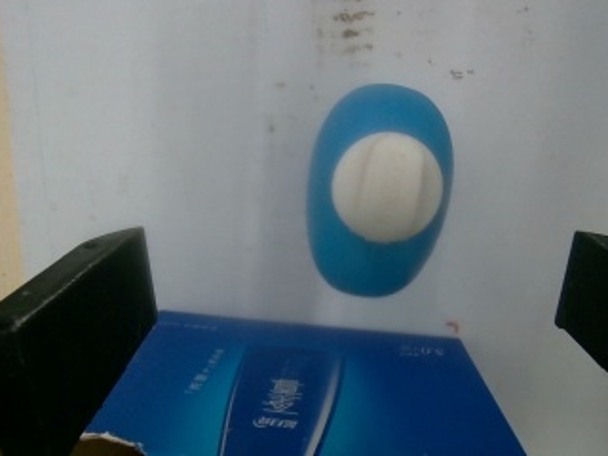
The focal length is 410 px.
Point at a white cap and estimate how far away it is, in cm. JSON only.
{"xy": [388, 175], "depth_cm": 11.2}
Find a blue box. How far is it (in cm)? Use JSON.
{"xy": [236, 386], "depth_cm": 23.4}
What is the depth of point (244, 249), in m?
0.324
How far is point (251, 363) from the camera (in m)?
0.261
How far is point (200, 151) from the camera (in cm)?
31.3
